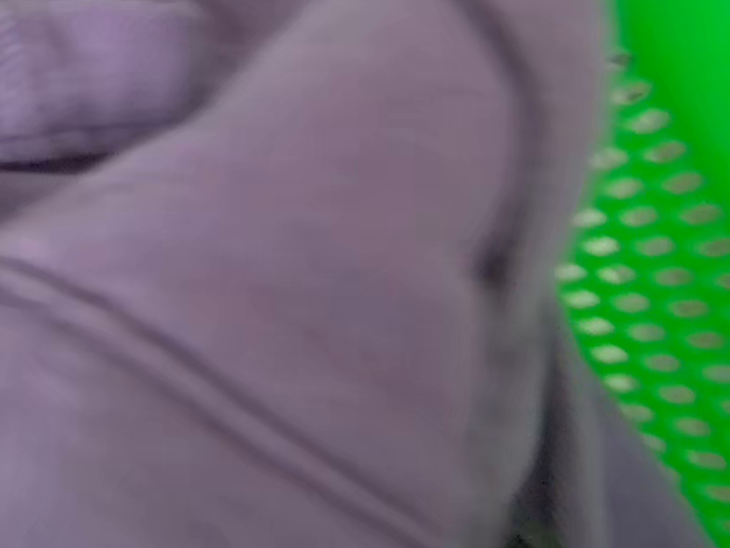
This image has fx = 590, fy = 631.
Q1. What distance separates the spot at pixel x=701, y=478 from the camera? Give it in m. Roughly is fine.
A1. The camera is 0.19 m from the spot at pixel x=701, y=478.

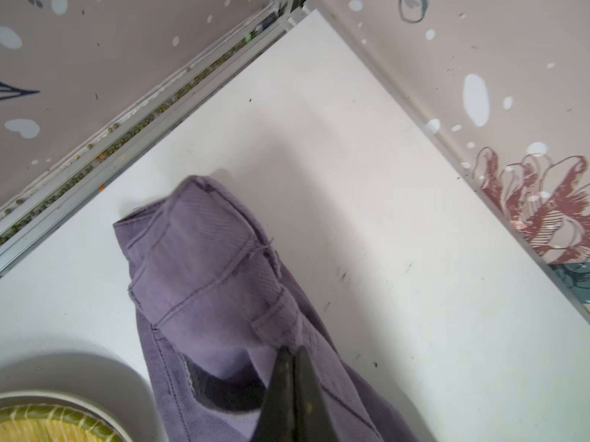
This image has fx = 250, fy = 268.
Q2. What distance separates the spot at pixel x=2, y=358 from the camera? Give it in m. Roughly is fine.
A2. The camera is 0.20 m from the spot at pixel x=2, y=358.

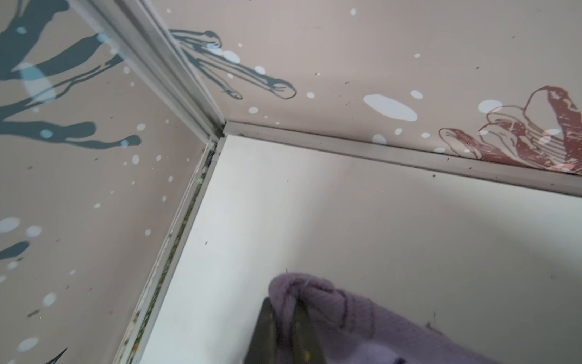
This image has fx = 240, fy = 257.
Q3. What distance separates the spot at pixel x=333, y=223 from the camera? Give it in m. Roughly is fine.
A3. The camera is 0.29 m from the spot at pixel x=333, y=223.

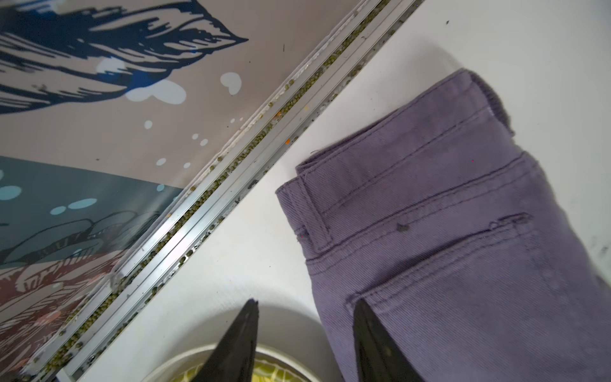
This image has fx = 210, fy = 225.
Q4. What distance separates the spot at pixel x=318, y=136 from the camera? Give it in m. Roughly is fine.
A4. The camera is 0.19 m from the spot at pixel x=318, y=136.

